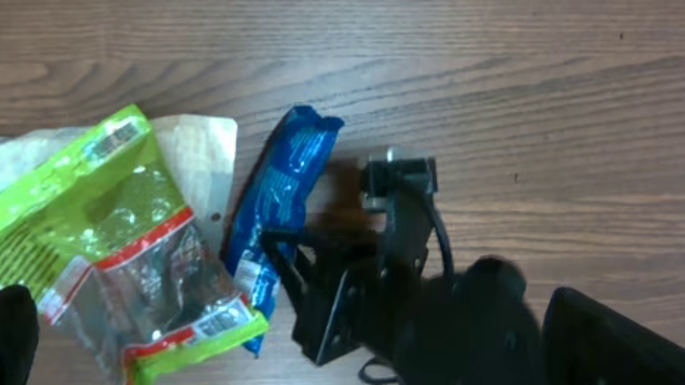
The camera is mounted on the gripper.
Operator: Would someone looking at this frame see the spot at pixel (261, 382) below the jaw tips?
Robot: yes
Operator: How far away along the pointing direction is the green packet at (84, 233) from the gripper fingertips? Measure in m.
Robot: approx. 0.180 m
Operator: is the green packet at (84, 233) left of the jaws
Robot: yes
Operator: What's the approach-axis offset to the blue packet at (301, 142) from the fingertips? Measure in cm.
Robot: approx. 23.7 cm
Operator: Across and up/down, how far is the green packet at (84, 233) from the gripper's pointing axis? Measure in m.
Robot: 0.127 m left, 0.115 m down
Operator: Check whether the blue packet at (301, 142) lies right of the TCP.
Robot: yes
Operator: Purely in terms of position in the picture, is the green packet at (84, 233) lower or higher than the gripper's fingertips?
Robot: higher
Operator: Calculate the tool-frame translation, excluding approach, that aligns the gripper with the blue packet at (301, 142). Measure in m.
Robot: 0.013 m right, 0.077 m down
